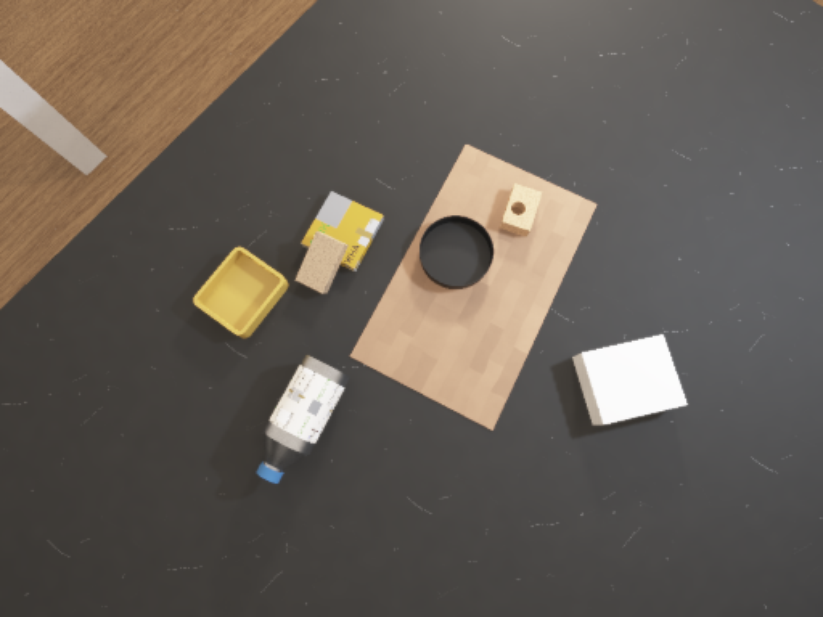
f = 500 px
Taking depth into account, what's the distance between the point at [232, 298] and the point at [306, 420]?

21.4 cm

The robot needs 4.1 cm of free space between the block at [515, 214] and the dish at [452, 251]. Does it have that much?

nope

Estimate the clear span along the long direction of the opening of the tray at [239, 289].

9.0 cm

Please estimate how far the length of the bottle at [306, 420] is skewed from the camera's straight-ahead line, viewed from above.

25°

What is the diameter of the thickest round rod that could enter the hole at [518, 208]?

2.1 cm

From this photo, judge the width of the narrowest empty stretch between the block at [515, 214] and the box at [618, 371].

18.3 cm

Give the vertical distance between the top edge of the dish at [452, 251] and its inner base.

2.0 cm

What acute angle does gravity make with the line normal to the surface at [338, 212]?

0°

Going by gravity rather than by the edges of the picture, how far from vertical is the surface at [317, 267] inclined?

71°

